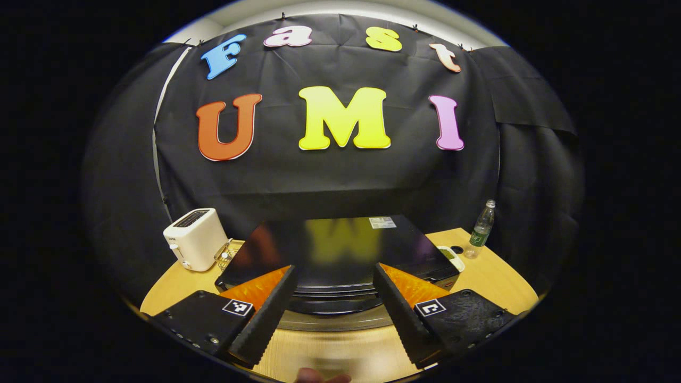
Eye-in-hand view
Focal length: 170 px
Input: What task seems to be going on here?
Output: A two-jawed gripper seems to be approaching a dark, glossy box-shaped object on a table, though it isn't clear what it will do next.
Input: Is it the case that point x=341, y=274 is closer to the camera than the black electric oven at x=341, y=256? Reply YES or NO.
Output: YES
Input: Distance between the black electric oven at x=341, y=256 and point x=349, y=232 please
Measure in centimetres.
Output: 7
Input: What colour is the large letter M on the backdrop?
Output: The letter M is yellow.
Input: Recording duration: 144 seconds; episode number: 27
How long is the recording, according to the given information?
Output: 144 seconds
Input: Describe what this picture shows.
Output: A fisheye view shows a gripper's two jaws in front of a glossy black box-shaped object on a wooden table, with a white toaster, a bottle, and colourful letters reading "Fast UMI" on a black curtain behind.
